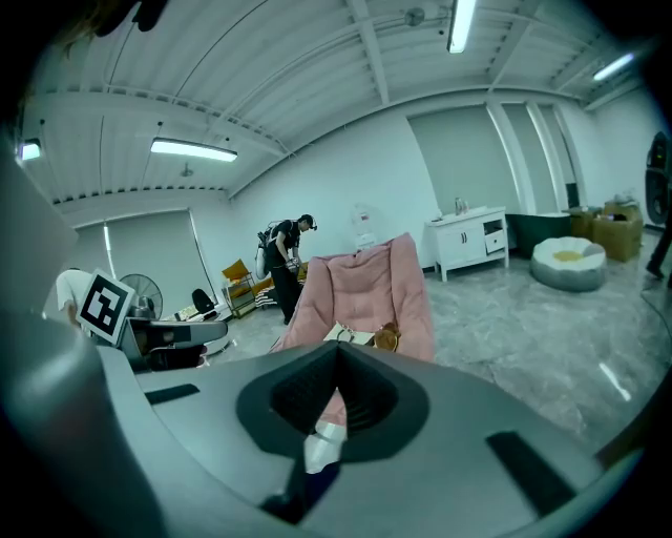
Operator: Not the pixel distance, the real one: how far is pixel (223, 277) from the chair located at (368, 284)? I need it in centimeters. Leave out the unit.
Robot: 342.3
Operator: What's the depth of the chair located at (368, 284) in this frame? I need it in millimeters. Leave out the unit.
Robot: 810
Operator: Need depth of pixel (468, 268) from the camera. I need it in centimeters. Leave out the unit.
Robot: 186.7
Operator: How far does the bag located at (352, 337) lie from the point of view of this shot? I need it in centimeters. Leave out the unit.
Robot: 70.5
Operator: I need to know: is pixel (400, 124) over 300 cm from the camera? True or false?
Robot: False.
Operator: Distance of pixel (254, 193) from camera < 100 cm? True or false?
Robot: False.
